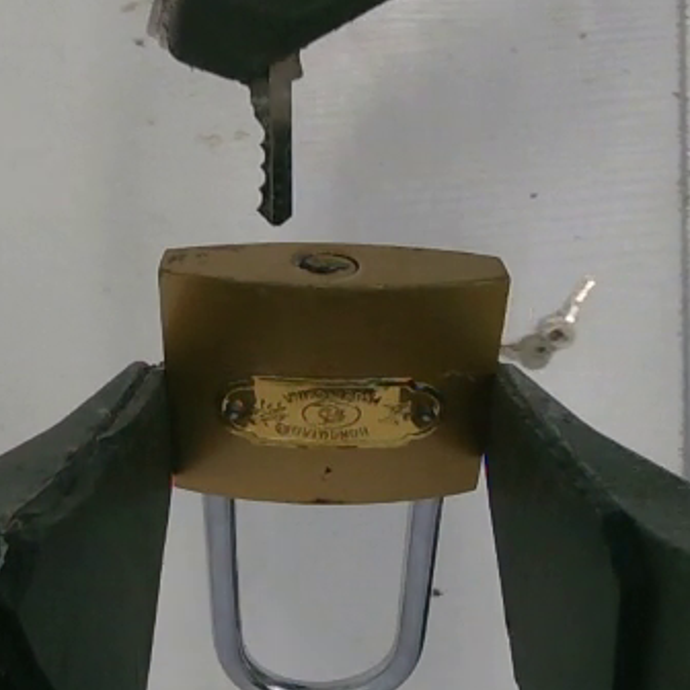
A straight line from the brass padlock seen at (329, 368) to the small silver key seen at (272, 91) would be 45 millimetres long.
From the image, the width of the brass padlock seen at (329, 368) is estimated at 55 millimetres.
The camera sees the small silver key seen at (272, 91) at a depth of 124 millimetres.
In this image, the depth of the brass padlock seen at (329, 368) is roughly 133 millimetres.
